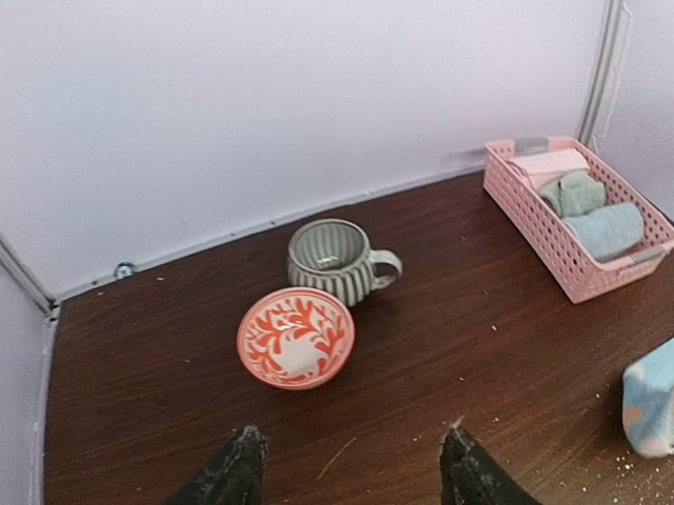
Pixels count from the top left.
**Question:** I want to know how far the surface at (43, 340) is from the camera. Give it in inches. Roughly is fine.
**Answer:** Estimated at 17 inches.

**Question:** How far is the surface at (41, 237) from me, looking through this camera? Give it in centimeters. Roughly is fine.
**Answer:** That's 42 centimeters.

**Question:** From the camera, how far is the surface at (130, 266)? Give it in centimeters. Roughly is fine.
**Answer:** The camera is 51 centimeters from the surface at (130, 266).

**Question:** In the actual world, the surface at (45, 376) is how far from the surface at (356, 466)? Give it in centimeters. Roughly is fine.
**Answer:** Somewhere around 46 centimeters.

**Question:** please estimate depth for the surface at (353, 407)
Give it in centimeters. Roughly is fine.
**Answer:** Its depth is about 34 centimeters.

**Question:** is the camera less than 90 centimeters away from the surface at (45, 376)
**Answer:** Yep.

